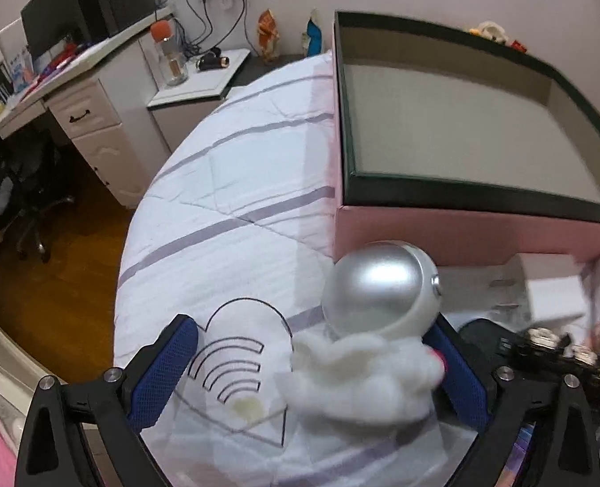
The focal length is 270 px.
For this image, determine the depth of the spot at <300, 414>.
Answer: About 4 in.
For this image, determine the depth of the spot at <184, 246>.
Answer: About 5 in.
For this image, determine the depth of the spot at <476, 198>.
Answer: About 3 in.
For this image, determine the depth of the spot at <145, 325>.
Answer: About 5 in.
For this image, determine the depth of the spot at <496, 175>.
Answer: About 6 in.
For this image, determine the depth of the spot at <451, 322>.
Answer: About 4 in.
